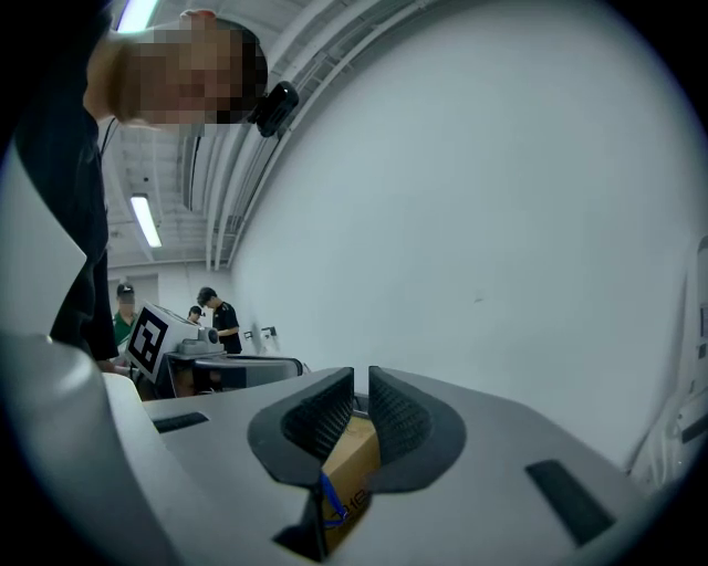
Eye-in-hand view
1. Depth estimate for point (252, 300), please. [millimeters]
Point (252, 300) sits about 2155 mm away.
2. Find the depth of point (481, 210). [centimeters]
That's 42.7 cm.
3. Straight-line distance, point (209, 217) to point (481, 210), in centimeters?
Approximately 268.8 cm.
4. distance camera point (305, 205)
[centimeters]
It's about 107.4 cm away.
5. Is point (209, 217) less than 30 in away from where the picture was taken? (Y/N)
N
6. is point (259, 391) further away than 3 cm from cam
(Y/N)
Y
